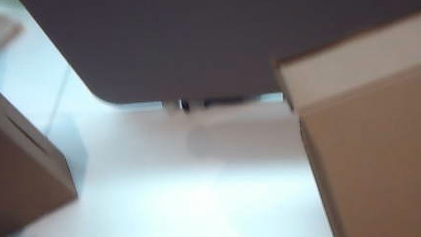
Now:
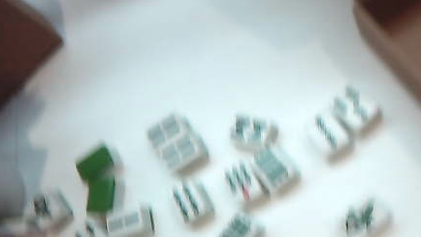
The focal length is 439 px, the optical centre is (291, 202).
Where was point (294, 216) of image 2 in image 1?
out of view
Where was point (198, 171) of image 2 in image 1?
out of view
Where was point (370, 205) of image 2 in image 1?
out of view
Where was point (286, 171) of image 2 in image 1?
out of view
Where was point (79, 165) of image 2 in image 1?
out of view
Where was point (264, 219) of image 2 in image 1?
out of view
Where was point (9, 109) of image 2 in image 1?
out of view
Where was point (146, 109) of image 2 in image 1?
out of view
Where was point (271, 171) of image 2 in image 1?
out of view
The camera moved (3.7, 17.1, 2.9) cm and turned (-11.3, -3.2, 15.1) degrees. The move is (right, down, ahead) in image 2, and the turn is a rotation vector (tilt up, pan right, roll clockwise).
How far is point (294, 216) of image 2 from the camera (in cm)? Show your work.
Same point in image 1: out of view, so can't triangulate
Depth by eye ≈ 44.9 cm
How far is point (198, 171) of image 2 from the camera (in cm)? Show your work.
Same point in image 1: out of view, so can't triangulate
Depth by eye ≈ 49.7 cm
